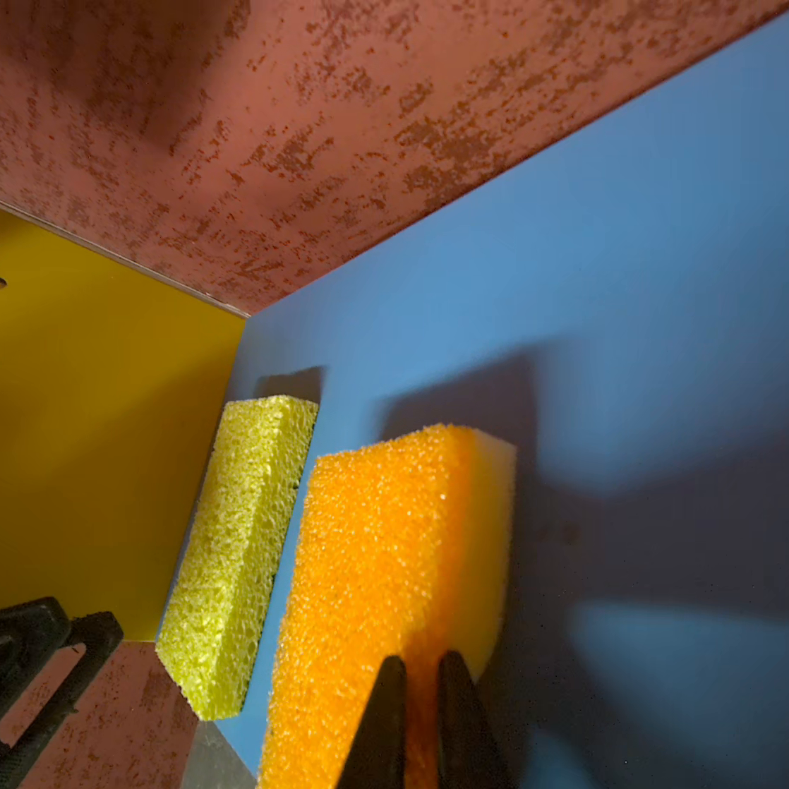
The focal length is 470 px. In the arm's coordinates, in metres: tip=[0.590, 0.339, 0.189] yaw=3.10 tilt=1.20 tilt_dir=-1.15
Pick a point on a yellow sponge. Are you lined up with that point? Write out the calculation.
Yellow sponge: pixel (246, 543)
Where the gripper would land if lowered straight down: (492, 688)
Offset right in the picture ≈ -0.106 m
Offset up in the picture ≈ 0.049 m
Picture right, in the arm's axes = (cos(yaw), sin(yaw)) = (cos(3.10), sin(3.10)) = (-0.999, 0.042)
Picture up, in the arm's axes = (-sin(yaw), cos(yaw)) = (-0.042, -0.999)
Move = offset right * picture right + offset up * picture up = -0.106 * (-0.999, 0.042) + 0.049 * (-0.042, -0.999) = (0.104, -0.053) m
Target = tip + move = (0.590, 0.339) + (0.104, -0.053) = (0.694, 0.286) m
Length of the move = sqrt(0.104^2 + (-0.053)^2) = 0.117 m
Lined up (within 0.02 m)? 0.117 >= 0.02, so no
